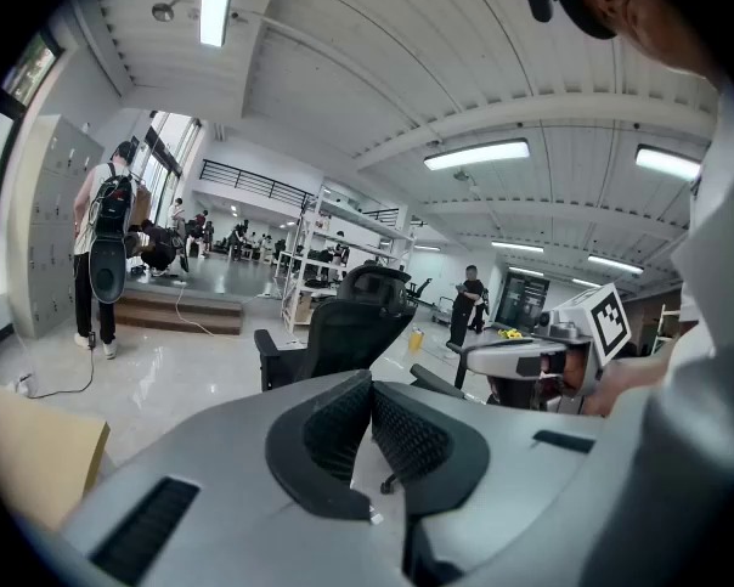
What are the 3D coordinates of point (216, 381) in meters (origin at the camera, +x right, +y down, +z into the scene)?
(-1.221, 0.711, 1.175)

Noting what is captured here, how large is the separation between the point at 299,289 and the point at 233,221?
3.548 metres

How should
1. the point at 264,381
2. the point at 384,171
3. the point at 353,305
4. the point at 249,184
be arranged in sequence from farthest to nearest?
1. the point at 249,184
2. the point at 384,171
3. the point at 264,381
4. the point at 353,305

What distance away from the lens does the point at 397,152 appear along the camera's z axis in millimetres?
2041

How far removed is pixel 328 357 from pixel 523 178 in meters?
3.150

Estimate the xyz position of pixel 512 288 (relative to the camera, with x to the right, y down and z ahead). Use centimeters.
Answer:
(410.0, -13.8, 439.2)

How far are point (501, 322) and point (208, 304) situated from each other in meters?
6.439

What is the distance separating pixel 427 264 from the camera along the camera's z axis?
5.029 metres

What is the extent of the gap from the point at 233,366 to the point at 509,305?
6.062 metres

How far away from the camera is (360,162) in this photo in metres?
2.671

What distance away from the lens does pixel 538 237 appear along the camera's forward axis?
3.195 metres

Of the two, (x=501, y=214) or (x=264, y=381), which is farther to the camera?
(x=501, y=214)

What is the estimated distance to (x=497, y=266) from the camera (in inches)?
172.66

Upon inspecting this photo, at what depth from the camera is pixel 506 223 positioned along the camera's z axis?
3.284 metres

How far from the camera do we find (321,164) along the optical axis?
103.04 inches

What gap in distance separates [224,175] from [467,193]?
5693mm

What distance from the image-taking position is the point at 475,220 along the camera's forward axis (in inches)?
145.82

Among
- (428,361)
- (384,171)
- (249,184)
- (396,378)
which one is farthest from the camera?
(249,184)

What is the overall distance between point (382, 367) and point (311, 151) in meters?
3.347

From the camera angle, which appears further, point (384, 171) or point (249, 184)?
point (249, 184)

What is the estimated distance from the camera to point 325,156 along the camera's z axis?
2561 mm

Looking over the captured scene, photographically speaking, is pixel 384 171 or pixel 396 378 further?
pixel 384 171

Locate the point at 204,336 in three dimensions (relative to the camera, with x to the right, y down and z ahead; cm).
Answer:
(-178.0, 46.6, 161.9)
